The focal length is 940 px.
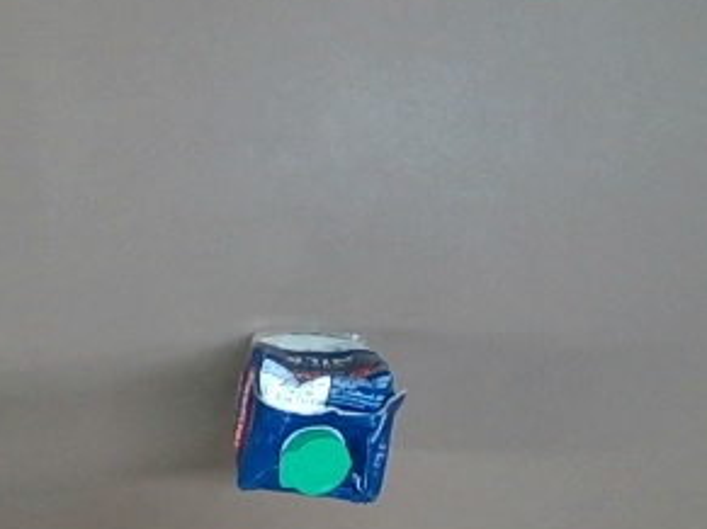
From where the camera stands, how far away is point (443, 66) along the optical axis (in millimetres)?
640

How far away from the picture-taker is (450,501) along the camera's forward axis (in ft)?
2.14

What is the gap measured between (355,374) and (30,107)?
12.22 inches

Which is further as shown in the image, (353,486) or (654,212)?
(654,212)

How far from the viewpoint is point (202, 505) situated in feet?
2.08

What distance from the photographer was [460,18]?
640 millimetres

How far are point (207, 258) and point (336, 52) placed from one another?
0.16 m

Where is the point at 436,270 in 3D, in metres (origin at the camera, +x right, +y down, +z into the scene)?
(0.053, 0.005, 0.645)

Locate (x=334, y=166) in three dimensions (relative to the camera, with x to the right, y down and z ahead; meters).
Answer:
(-0.015, -0.064, 0.635)

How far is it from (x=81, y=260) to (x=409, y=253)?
220mm

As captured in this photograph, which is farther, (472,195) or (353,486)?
(472,195)

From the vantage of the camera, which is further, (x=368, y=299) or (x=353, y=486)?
(x=368, y=299)

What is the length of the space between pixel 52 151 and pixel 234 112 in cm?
12.4

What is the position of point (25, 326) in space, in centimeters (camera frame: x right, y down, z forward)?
(-22.3, 4.2, 61.6)

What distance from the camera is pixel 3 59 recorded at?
608 millimetres

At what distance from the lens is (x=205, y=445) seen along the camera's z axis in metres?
0.63

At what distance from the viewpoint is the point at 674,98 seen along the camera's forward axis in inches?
25.86

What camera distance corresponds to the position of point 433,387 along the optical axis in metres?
0.65

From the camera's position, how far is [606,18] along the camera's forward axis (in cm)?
65.0

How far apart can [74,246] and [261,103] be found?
0.16 metres

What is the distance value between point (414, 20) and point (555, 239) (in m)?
0.17
